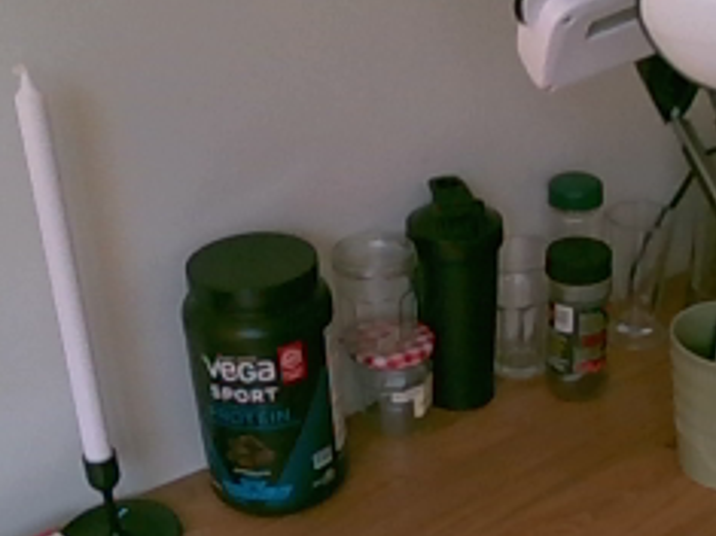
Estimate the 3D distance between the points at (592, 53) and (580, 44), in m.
0.01
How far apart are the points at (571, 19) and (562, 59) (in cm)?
3.2
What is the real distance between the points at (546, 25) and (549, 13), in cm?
0.8
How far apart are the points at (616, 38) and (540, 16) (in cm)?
5.4
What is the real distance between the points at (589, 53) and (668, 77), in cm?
8.9
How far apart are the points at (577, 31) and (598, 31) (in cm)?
1.5
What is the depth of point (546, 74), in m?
0.70
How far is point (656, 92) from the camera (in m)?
0.78
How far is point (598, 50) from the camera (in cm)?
70.1
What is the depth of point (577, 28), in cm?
67.5
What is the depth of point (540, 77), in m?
0.70
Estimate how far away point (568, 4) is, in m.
0.66
